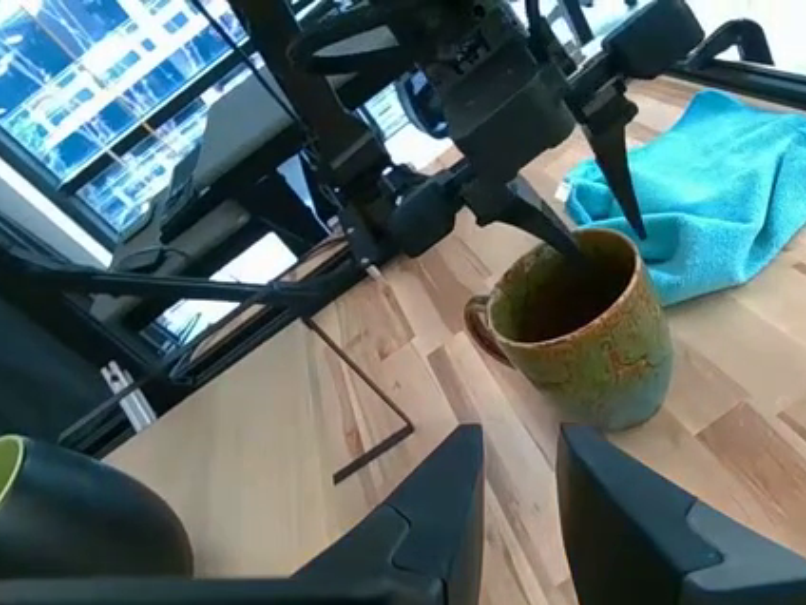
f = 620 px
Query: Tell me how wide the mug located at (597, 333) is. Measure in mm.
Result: 92
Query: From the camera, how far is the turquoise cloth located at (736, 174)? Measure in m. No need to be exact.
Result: 0.49
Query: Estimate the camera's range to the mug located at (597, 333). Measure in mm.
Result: 341
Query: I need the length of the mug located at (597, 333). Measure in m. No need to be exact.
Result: 0.13
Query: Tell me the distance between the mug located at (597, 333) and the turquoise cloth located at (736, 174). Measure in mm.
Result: 244
